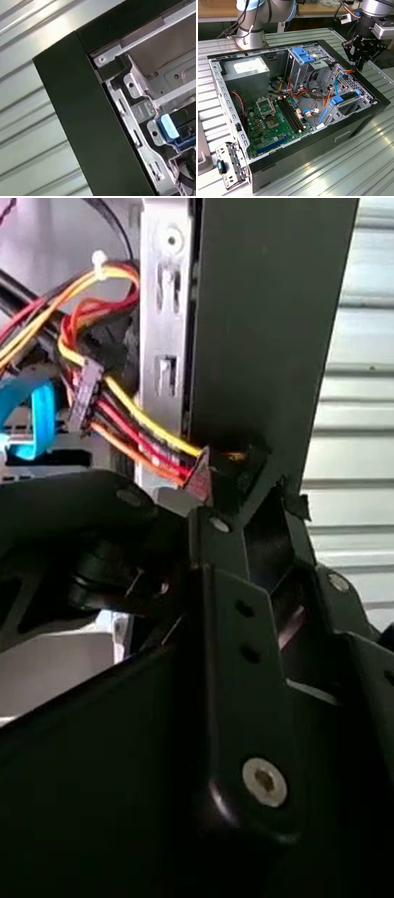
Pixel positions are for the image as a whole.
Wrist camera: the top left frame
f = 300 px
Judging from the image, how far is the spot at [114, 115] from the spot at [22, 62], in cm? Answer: roughly 26.5 cm
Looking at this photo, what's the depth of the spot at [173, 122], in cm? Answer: It's about 19.0 cm away.
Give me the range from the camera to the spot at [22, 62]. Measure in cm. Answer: Somewhere near 41.7 cm.
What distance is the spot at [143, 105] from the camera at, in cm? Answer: It's roughly 19.7 cm from the lens.
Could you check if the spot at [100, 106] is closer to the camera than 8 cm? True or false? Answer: false
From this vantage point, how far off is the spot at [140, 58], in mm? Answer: The camera is 272 mm from the spot at [140, 58].
